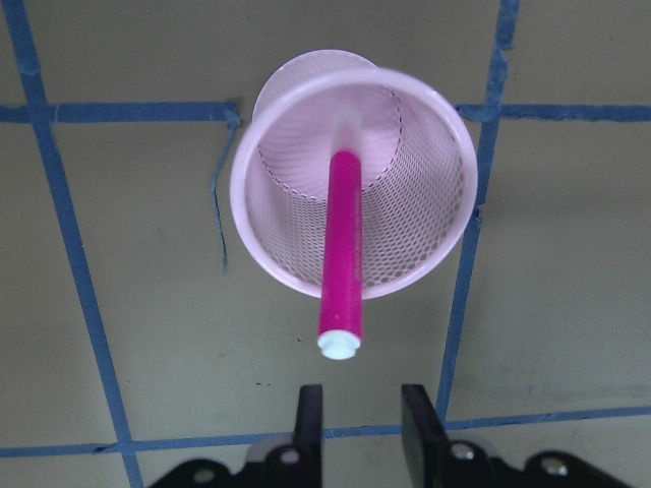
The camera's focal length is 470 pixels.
What distance separates the spot at [61, 203] from the camera? [mm] Leave out the unit.
=> 264
how far away is the spot at [518, 34] from the camera in this shot
[mm] Leave out the unit.
=> 245
what depth is the spot at [557, 410] at
[mm] Leave out the unit.
=> 381
Which one's nearer, the spot at [240, 244] or the spot at [447, 415]?
=> spot at [240, 244]
